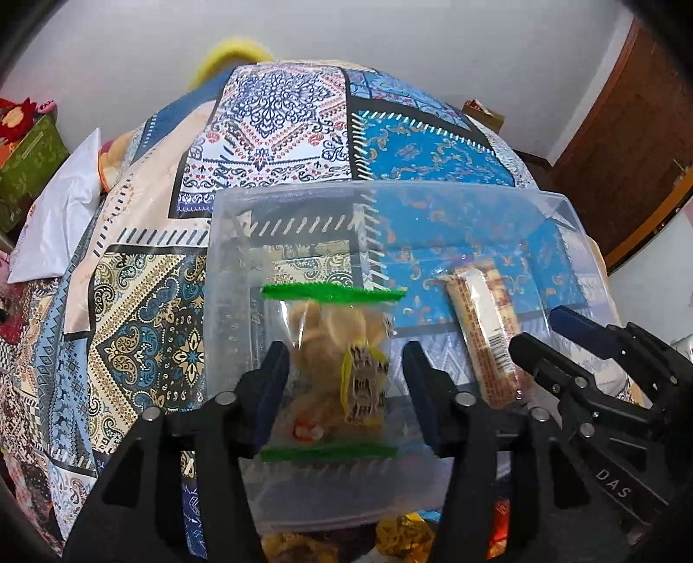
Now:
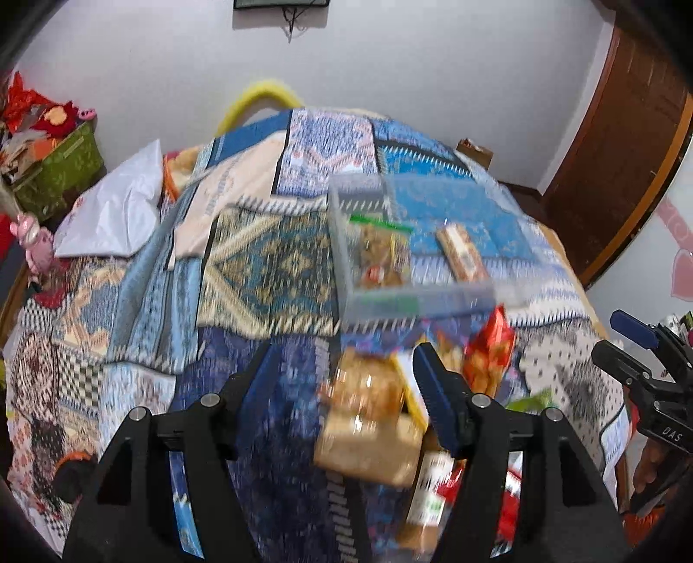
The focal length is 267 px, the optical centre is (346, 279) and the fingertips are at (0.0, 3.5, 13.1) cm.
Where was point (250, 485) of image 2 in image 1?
out of view
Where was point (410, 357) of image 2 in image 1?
out of view
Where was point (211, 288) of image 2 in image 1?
[95, 395]
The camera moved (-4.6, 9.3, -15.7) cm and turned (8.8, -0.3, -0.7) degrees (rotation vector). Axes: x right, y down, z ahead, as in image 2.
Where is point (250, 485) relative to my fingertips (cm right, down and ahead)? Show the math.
Match in image 1: out of view, so can't triangulate
Depth by eye ≈ 14.6 cm
Right of the camera ≈ -7.2 cm
Down from the camera ≈ 15.5 cm
From the fingertips = (right, down, depth) − fingertips = (-7.2, 15.5, 14.6) − (0.0, 3.5, 13.1) = (-7.2, 12.0, 1.5) cm
Is that point where the fingertips would close? no
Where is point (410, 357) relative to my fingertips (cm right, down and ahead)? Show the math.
Match in image 1: out of view, so can't triangulate
Depth by eye ≈ 20.3 cm
Right of the camera ≈ 5.1 cm
Down from the camera ≈ 6.2 cm
From the fingertips = (right, down, depth) − fingertips = (5.1, 6.2, 20.3) − (0.0, 3.5, 13.1) = (5.1, 2.7, 7.2) cm
Is that point where the fingertips would close? no
